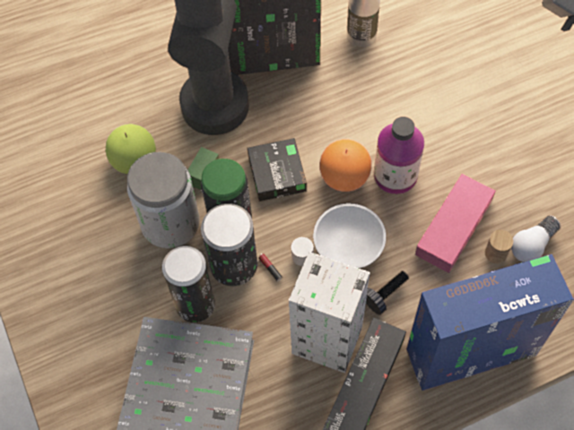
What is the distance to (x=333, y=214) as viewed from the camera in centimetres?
128.3

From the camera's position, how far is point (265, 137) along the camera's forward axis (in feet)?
4.48

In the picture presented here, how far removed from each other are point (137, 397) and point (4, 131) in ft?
1.58

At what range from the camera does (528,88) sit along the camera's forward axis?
4.578 ft

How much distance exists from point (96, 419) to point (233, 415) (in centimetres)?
18.1

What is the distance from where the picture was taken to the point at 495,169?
4.370 ft

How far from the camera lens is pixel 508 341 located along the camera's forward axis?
1103mm

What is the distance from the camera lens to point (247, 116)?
1384mm

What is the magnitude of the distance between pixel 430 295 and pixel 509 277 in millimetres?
94

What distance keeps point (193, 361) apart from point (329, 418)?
0.19m

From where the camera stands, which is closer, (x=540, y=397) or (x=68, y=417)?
(x=68, y=417)

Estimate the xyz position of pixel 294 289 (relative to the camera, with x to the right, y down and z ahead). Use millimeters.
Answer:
(9, 85, 1053)

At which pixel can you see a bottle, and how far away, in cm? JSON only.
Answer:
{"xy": [398, 156], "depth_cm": 123.4}

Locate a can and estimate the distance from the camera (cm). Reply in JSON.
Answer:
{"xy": [188, 284], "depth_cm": 111.9}

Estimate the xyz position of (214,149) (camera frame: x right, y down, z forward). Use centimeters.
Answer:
(-10.6, -9.7, 135.9)

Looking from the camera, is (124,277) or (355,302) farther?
(124,277)

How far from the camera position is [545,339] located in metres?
1.14

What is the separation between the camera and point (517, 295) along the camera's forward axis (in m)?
1.03
